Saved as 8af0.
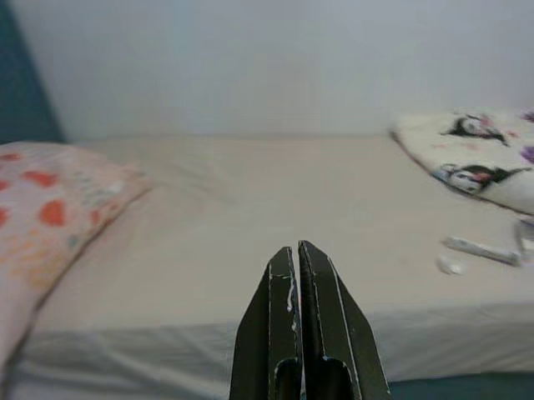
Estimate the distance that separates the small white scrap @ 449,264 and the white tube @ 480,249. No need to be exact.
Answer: 3 inches
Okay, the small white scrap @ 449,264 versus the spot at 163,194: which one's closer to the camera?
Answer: The small white scrap @ 449,264
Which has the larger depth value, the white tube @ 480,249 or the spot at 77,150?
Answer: The spot at 77,150
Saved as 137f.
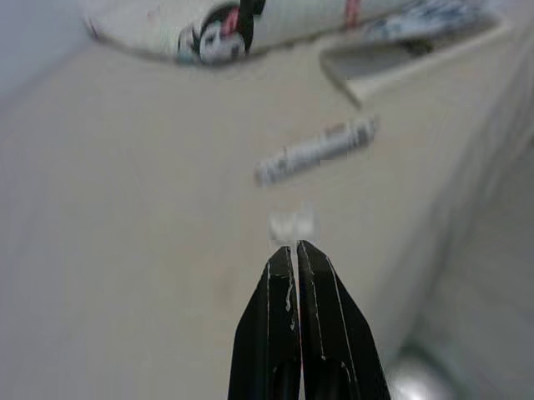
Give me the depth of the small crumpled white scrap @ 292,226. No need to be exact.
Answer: 13 inches
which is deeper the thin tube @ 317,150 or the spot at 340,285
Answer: The thin tube @ 317,150
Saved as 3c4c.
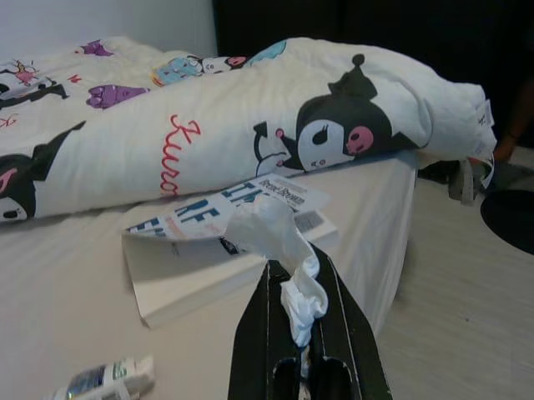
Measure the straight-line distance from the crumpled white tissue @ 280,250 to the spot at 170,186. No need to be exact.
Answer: 14 inches
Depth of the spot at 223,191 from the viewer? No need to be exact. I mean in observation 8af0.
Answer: 36 inches
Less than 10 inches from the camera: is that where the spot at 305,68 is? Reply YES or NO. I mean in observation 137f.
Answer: NO
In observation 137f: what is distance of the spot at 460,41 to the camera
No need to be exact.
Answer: 16 inches
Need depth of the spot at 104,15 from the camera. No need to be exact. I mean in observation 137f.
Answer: 30 inches
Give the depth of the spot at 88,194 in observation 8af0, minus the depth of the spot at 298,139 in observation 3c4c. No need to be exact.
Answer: 12 inches
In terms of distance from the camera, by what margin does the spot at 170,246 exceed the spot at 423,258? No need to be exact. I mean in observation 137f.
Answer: 2 inches
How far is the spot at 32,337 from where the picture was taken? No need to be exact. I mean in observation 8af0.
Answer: 21 inches
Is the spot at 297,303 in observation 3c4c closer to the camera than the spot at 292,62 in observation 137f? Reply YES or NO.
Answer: YES
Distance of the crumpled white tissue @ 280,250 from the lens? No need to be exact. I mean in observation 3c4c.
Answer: 4 inches
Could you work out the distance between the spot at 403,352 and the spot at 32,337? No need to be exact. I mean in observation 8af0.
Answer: 24 inches
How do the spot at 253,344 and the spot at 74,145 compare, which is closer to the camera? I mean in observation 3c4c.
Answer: The spot at 253,344
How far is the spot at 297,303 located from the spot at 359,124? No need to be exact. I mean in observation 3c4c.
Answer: 16 inches
